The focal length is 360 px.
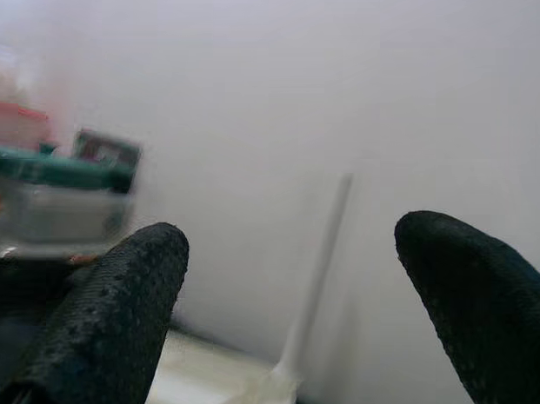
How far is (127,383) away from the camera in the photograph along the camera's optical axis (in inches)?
2.48

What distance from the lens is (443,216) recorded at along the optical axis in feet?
0.29

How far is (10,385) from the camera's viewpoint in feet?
0.18

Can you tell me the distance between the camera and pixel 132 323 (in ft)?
0.21

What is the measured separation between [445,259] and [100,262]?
0.249ft

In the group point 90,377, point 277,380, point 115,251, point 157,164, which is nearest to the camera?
point 90,377

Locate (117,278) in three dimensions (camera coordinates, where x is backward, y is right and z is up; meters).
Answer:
(-0.069, -0.029, -0.015)

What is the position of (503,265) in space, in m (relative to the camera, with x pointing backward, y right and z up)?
(-0.068, 0.045, -0.012)

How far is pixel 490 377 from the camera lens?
0.07 meters

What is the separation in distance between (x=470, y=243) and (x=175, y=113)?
82.5 centimetres

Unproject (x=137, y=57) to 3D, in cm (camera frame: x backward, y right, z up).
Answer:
(-86.5, -32.2, 35.2)

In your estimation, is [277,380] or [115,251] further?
[277,380]

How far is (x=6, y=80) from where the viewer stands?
0.97m

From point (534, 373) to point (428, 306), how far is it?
0.03 m

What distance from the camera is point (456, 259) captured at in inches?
3.05

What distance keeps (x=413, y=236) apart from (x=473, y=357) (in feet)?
0.10

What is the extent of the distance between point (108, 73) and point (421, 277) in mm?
981

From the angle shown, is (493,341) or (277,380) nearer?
(493,341)

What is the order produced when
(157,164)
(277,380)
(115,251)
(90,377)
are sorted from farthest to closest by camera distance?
(157,164) > (277,380) > (115,251) > (90,377)

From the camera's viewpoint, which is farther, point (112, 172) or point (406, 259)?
point (112, 172)

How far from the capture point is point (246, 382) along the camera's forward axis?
60.8cm

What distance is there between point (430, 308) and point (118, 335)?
71 millimetres

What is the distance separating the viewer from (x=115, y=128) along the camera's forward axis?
0.89 metres
